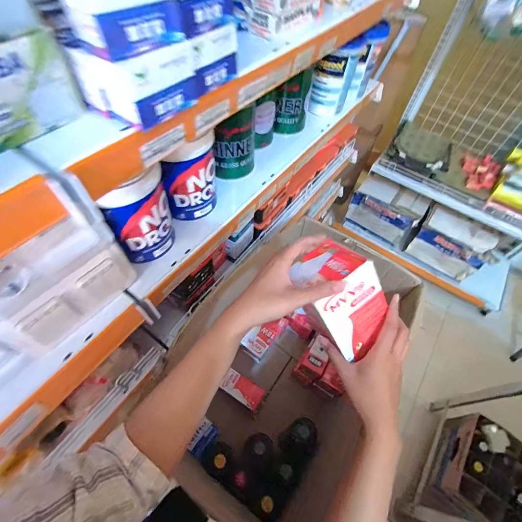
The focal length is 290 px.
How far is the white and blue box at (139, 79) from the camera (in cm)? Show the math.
Endpoints: (81, 90), (196, 83)
Real size ≈ 10.3 cm
Size in pixels = √((196 − 81)² + (90 − 83)²) = 115 px
Distance = focal length × real size ÷ size in pixels = 290 × 10.3 ÷ 115 = 26.0 cm
